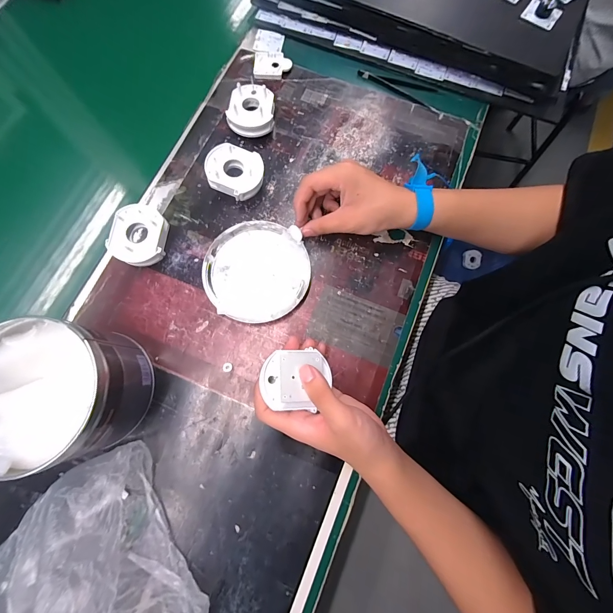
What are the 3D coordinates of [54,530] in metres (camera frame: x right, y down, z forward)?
(-0.217, 0.192, 0.263)

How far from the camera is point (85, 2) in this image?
57.3cm

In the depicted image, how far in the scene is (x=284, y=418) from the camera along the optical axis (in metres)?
0.297

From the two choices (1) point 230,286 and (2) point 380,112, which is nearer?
(1) point 230,286

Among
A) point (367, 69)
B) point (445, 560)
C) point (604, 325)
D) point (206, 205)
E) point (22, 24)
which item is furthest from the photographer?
point (22, 24)

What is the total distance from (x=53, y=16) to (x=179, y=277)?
63.9cm

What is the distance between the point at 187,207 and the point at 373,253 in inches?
9.91

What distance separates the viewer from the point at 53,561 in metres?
0.251

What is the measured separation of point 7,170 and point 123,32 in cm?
46.2

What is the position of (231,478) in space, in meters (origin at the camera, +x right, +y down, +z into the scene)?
(-0.082, 0.184, 0.330)

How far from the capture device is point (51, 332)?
292mm

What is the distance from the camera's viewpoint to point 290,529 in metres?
0.319

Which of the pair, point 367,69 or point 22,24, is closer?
point 367,69

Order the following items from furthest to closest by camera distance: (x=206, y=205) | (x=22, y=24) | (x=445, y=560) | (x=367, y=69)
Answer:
(x=22, y=24)
(x=367, y=69)
(x=206, y=205)
(x=445, y=560)

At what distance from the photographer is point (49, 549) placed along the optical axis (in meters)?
0.256

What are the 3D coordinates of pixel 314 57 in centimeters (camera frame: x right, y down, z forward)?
(1.1, -38.7, 46.5)

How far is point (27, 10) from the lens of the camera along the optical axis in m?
0.537

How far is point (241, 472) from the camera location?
0.331 m

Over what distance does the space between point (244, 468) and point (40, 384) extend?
22.4 centimetres

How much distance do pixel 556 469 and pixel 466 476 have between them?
120 mm

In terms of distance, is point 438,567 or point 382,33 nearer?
point 438,567

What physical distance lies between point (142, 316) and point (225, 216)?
0.162 metres

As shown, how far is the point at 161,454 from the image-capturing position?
32.9cm
